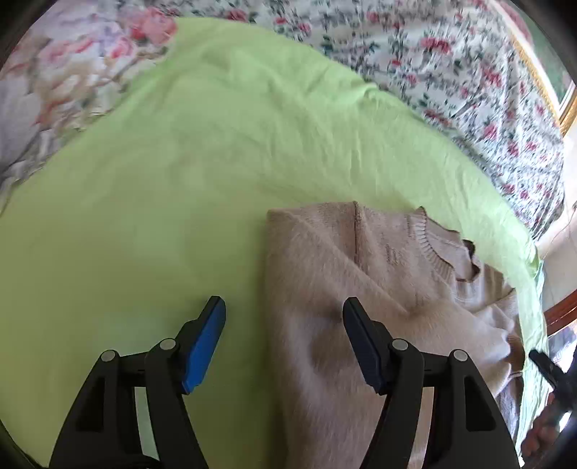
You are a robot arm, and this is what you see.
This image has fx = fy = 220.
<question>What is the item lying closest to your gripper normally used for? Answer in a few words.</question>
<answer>Wearing as clothing</answer>
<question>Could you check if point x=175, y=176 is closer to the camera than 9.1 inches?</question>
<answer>yes</answer>
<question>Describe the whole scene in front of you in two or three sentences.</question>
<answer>A beige, long-sleeved garment lies partly folded on a light green cloth. Floral-patterned fabric is visible along the top of the view, and black gripper fingers reach in from the bottom. Part of another dark gripper shows at the right edge.</answer>
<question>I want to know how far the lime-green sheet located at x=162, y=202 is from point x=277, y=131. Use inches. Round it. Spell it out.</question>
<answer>five inches</answer>
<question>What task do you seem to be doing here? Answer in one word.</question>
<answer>Folding</answer>
